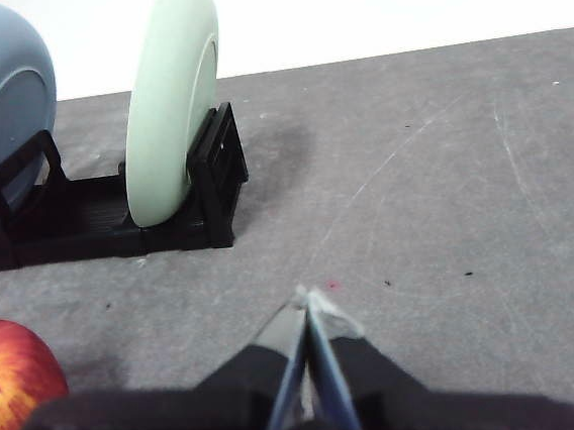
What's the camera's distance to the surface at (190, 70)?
Approximately 29.4 cm.
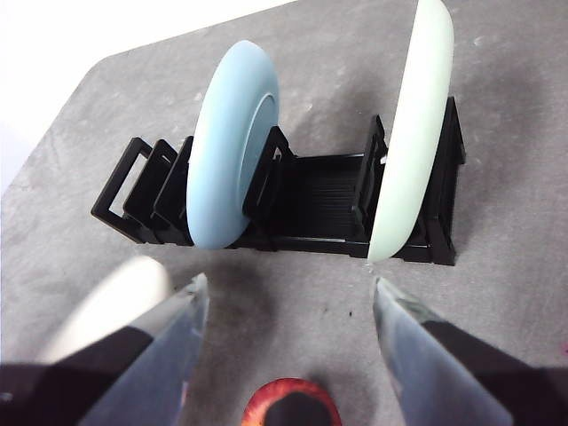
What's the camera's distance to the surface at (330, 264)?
Approximately 39.3 cm.
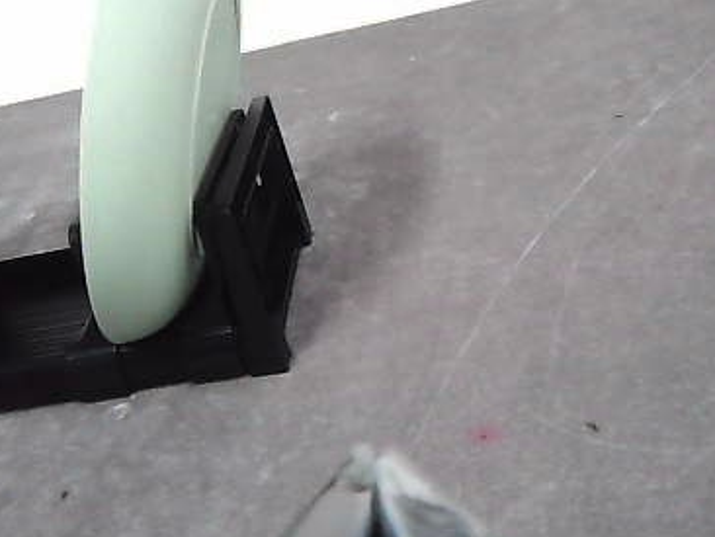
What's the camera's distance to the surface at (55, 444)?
Approximately 36.3 cm.
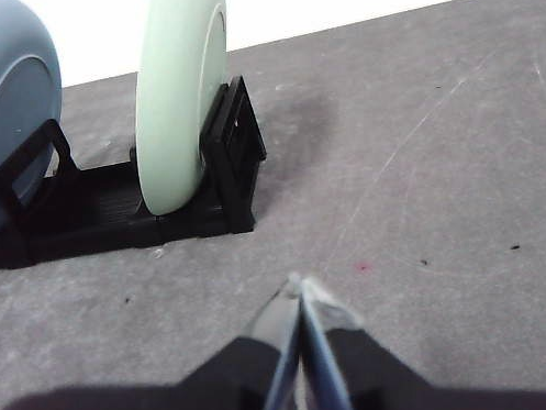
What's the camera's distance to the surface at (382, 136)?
Approximately 43.1 cm.
